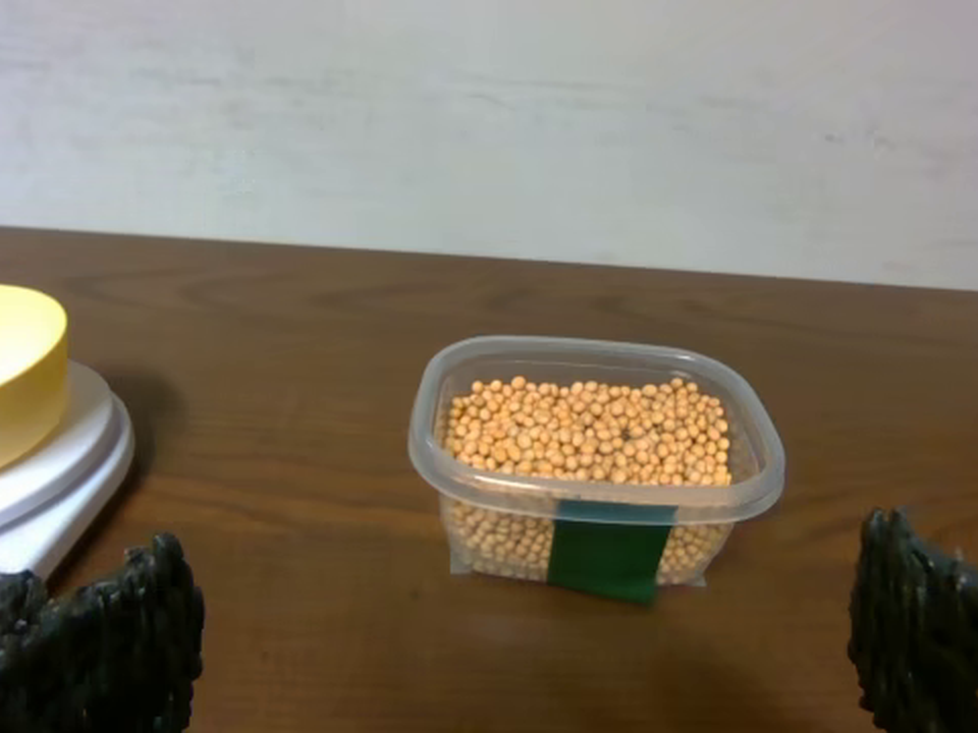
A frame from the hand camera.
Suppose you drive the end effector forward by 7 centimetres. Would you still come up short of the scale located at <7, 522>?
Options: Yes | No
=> Yes
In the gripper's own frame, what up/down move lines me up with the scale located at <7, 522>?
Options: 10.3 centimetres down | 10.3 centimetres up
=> 10.3 centimetres down
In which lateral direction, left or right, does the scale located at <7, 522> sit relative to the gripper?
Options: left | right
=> left
